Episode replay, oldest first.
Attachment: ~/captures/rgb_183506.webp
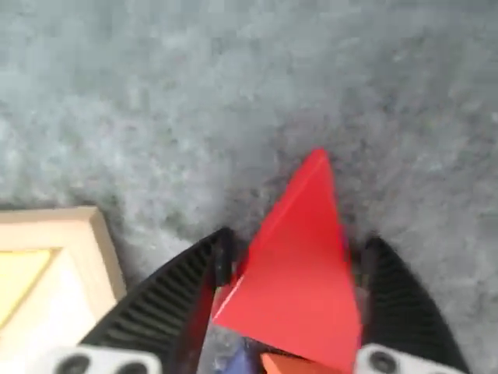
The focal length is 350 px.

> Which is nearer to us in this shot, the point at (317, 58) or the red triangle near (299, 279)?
point at (317, 58)
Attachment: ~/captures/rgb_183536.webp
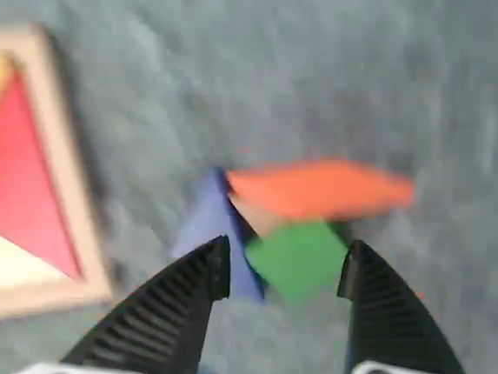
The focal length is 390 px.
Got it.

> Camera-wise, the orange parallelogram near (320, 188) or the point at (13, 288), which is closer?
orange parallelogram near (320, 188)
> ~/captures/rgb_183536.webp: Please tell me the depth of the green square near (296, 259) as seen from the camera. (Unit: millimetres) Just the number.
167
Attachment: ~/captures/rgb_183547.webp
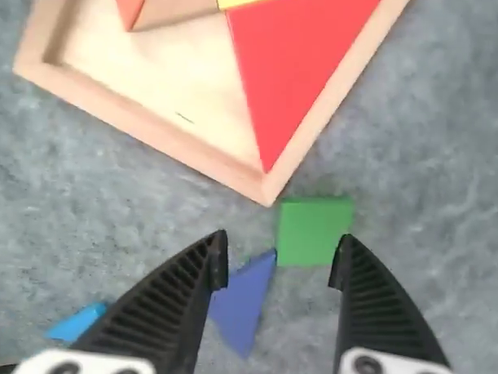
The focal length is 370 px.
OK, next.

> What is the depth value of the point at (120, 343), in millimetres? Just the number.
80
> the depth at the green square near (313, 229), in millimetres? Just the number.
182
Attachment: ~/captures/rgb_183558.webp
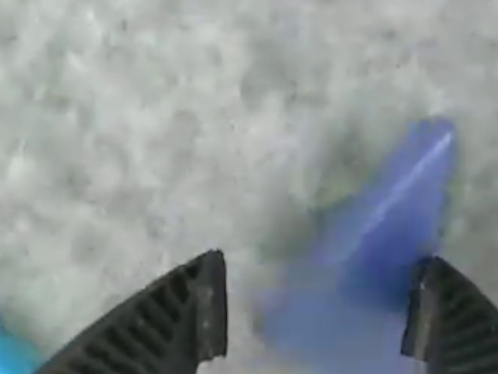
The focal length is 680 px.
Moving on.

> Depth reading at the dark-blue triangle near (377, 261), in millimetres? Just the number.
121
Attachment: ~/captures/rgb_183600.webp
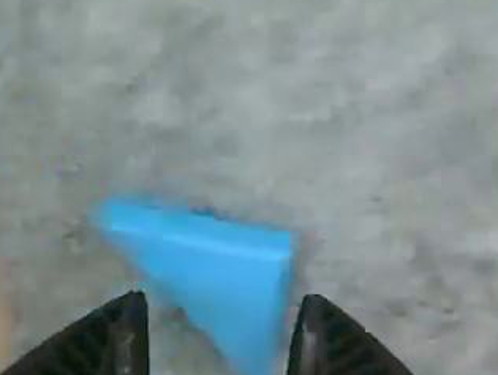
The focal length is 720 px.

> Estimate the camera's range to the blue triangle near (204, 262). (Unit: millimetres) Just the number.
127
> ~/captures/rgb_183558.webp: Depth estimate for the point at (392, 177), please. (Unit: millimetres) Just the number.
116
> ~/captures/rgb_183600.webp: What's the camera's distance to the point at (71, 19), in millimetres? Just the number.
112
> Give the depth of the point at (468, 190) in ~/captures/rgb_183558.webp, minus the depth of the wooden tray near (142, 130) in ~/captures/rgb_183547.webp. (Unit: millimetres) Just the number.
-37
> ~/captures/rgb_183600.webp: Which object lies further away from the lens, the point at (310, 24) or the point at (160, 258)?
point at (160, 258)
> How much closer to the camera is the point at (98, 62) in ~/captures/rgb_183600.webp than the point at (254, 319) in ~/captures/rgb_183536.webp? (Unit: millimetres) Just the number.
74
